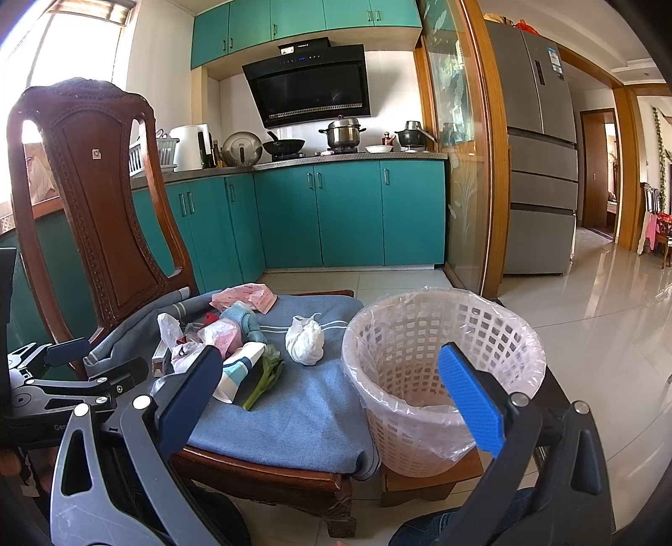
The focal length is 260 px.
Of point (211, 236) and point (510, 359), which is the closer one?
point (510, 359)

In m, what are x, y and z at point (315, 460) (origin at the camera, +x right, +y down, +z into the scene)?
(-0.017, 0.187, 0.206)

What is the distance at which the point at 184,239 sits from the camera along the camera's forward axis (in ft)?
3.210

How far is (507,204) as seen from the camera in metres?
1.065

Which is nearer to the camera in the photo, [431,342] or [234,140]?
[431,342]

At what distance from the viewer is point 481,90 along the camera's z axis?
728 mm

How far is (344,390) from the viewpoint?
300mm

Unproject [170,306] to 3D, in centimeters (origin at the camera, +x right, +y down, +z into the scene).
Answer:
(-33.5, 7.0, 45.6)

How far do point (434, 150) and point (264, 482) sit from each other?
2024 mm

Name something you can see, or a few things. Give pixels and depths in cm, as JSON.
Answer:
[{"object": "lined basket", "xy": [403, 374], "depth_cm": 44.0}]

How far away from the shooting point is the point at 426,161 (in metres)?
1.448

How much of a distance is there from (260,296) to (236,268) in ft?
3.308

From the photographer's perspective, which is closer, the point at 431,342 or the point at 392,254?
the point at 431,342

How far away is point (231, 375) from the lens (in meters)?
0.282

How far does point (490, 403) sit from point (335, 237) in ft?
5.506

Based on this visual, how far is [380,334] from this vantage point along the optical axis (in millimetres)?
388

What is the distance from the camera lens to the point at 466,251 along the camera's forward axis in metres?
1.271

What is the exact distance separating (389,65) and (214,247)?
1.991 meters
